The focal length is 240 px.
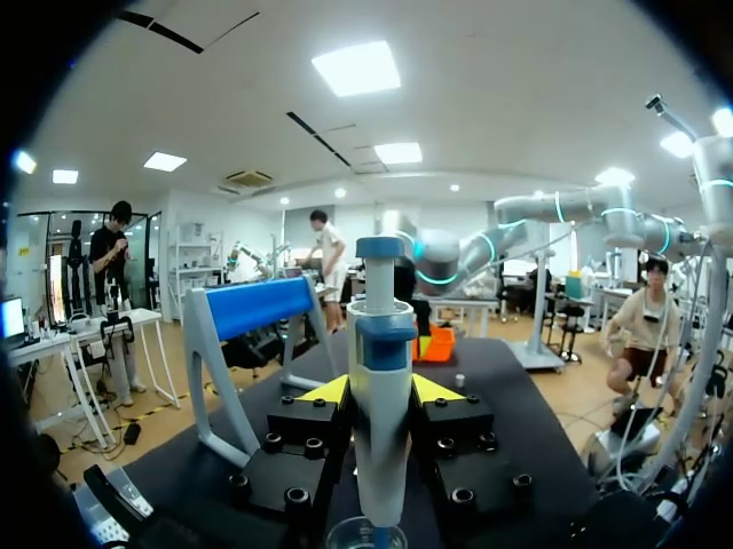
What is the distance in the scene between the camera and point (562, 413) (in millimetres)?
1246

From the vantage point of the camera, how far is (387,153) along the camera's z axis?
3.11 metres

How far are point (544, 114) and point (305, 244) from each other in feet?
19.34

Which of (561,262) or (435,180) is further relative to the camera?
(561,262)

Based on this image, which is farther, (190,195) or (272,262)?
(190,195)

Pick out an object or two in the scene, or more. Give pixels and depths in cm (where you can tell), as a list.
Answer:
- beaker [363, 535]
- pipette [380, 412]: 9.7 cm

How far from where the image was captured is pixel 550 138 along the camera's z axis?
2.03 m

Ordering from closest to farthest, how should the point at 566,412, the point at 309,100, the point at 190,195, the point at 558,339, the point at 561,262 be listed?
the point at 566,412
the point at 309,100
the point at 558,339
the point at 190,195
the point at 561,262

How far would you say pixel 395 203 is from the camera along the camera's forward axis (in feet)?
18.09

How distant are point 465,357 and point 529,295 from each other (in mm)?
4592

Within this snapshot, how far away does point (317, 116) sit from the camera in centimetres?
207.2

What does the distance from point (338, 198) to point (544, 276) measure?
4525 mm

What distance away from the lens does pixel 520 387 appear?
1.649 ft

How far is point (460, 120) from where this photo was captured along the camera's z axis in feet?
7.01

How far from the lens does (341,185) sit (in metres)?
4.35

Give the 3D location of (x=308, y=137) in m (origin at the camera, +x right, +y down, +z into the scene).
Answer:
(-0.875, -1.857, 2.535)

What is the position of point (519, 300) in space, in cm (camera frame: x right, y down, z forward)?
(293.5, 28.9, 448.8)

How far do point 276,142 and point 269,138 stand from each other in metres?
0.14
